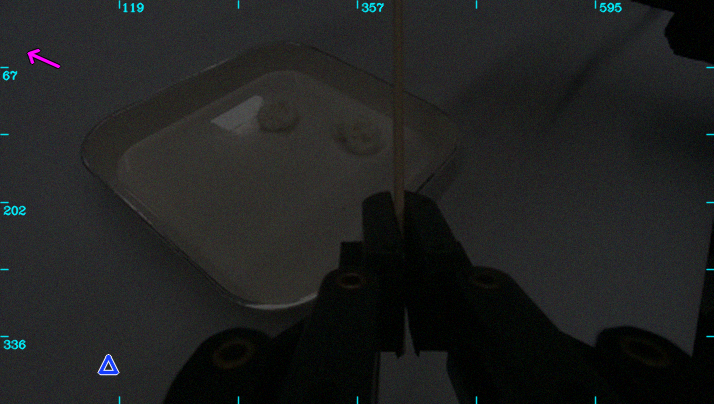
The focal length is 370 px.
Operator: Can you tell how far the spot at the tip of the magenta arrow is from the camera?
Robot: 9.9 inches
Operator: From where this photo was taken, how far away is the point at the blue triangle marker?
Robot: 5.1 inches
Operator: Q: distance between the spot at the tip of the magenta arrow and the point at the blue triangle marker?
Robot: 9.6 inches
